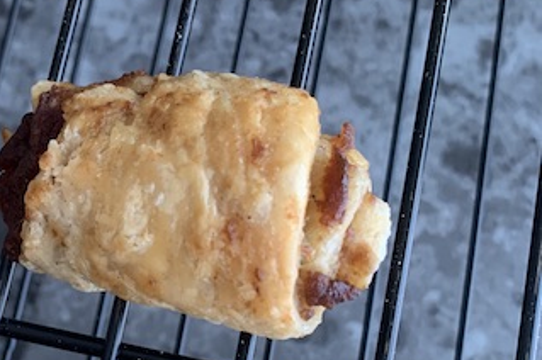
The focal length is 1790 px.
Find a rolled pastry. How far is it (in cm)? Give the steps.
Position in the image: (194, 197)
Endpoints: (0, 160), (388, 235)
Apparent size = √((388 - 0)² + (235 - 160)²) = 395 px
True size ≈ 6.3 cm
Depth = focal length · true size / apparent size = 1790 · 6.3 / 395 = 28.5 cm
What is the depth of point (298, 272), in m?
0.284
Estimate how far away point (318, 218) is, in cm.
28.4
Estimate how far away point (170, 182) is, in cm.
28.4
